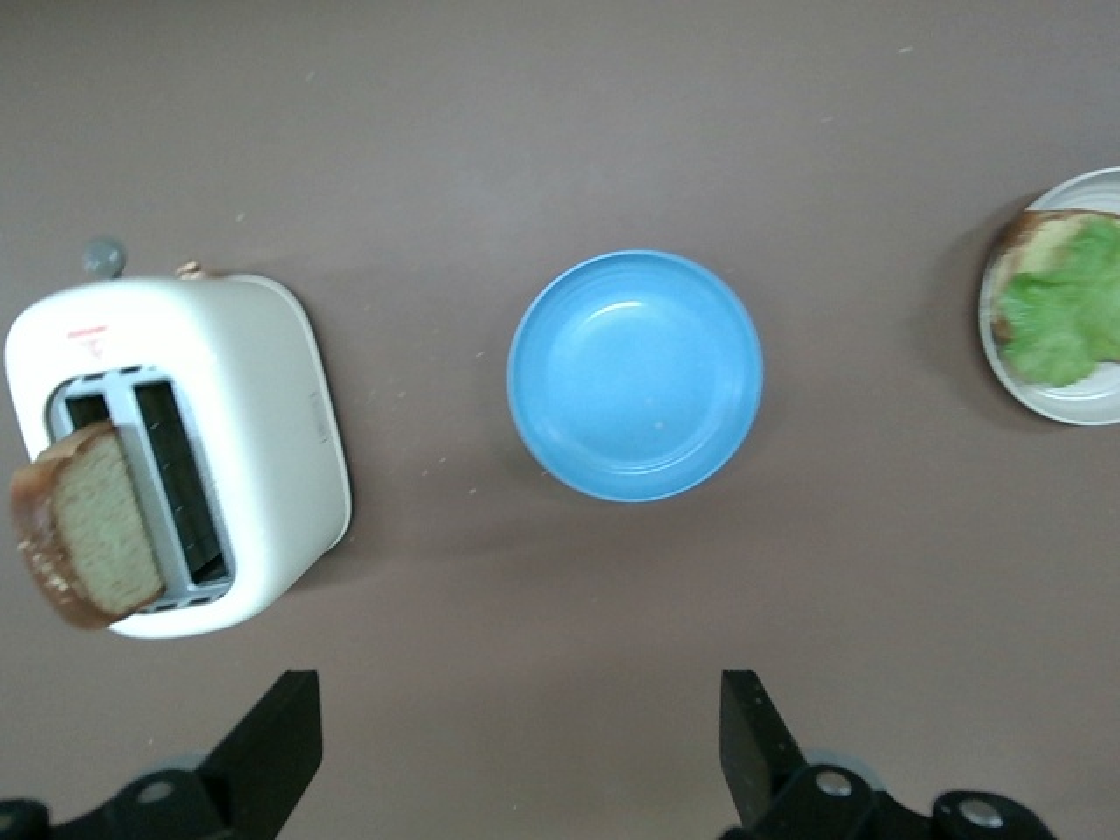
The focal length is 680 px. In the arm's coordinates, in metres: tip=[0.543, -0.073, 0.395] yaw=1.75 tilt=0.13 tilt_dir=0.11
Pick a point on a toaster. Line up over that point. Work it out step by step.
Toaster: pixel (203, 368)
Where the gripper would land: (557, 399)
Gap right in the picture ≈ -0.203 m
Gap up in the picture ≈ 0.049 m
Picture right, in the arm's axes = (cos(yaw), sin(yaw)) = (cos(1.75), sin(1.75)) = (-0.178, 0.984)
Picture up, in the arm's axes = (-sin(yaw), cos(yaw)) = (-0.984, -0.178)
Move = gap right × picture right + gap up × picture up = -0.203 × (-0.178, 0.984) + 0.049 × (-0.984, -0.178) = (-0.012, -0.208) m
Goal = tip + move = (0.543, -0.073) + (-0.012, -0.208) = (0.531, -0.281) m
Distance to move = √((-0.012)² + (-0.208)²) = 0.208 m
Lined up before the move (within 0.02 m)? 0.208 ≥ 0.02, so no
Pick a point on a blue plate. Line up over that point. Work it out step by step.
Blue plate: pixel (636, 357)
Where the gripper would land: (557, 399)
Gap right in the picture ≈ 0.065 m
Gap up in the picture ≈ 0.032 m
Picture right, in the arm's axes = (cos(yaw), sin(yaw)) = (cos(1.75), sin(1.75)) = (-0.178, 0.984)
Picture up, in the arm's axes = (-sin(yaw), cos(yaw)) = (-0.984, -0.178)
Move = gap right × picture right + gap up × picture up = 0.065 × (-0.178, 0.984) + 0.032 × (-0.984, -0.178) = (-0.043, 0.058) m
Goal = tip + move = (0.543, -0.073) + (-0.043, 0.058) = (0.500, -0.015) m
Distance to move = √((-0.043)² + 0.058²) = 0.072 m
Lined up before the move (within 0.02 m)? 0.072 ≥ 0.02, so no
